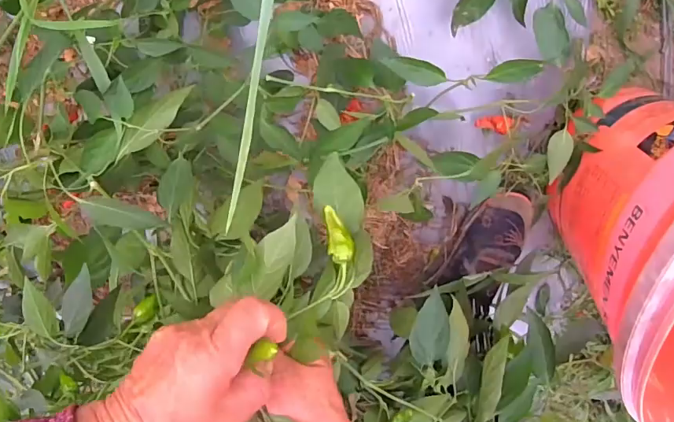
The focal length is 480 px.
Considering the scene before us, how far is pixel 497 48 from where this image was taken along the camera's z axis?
51.3 centimetres

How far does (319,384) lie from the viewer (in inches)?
12.18

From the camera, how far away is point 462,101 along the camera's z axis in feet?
1.791

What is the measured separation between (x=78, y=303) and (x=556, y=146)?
1.506 ft

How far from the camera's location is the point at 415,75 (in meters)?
0.365

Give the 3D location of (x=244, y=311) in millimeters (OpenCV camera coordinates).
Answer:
(-51, 56, 260)

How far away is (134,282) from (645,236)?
46.0 cm

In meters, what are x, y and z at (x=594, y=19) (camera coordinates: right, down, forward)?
(0.349, -0.242, 0.533)

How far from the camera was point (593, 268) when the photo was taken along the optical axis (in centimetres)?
47.9

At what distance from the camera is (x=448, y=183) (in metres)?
0.609

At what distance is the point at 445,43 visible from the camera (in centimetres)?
51.8

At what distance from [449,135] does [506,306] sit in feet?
0.705

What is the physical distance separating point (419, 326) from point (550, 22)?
0.319 metres

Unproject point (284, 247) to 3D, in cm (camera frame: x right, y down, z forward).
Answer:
(-3.4, 2.3, 31.1)

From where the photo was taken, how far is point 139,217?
319 millimetres

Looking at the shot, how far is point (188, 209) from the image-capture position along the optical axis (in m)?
0.406
